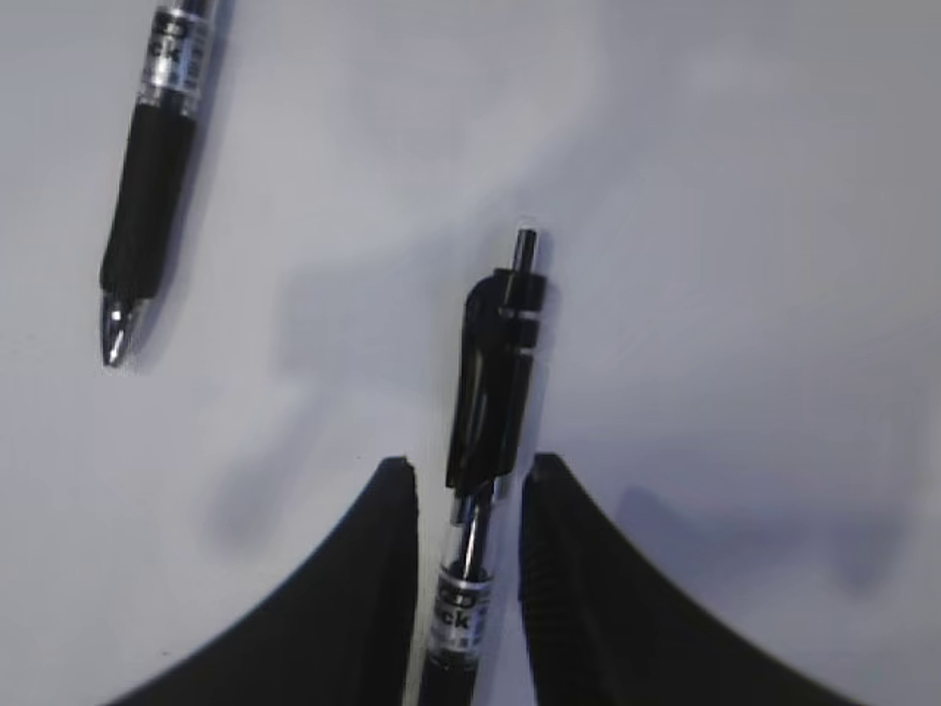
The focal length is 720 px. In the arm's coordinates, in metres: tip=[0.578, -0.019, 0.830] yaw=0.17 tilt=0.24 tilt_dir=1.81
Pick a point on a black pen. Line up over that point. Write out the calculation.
Black pen: pixel (491, 383)
Going straight down, the gripper lands at: (465, 417)
Offset right in the picture ≈ 0.005 m
Offset up in the picture ≈ 0.007 m
Picture right, in the arm's axes = (cos(yaw), sin(yaw)) = (cos(0.17), sin(0.17)) = (0.986, 0.169)
Picture up, in the arm's axes = (-sin(yaw), cos(yaw)) = (-0.169, 0.986)
Move = offset right × picture right + offset up × picture up = 0.005 × (0.986, 0.169) + 0.007 × (-0.169, 0.986) = (0.004, 0.008) m
Target = tip + move = (0.578, -0.019) + (0.004, 0.008) = (0.582, -0.011) m
Length of the move = √(0.004² + 0.008²) = 0.009 m
Lined up before the move (within 0.02 m)? 0.009 < 0.02, so yes
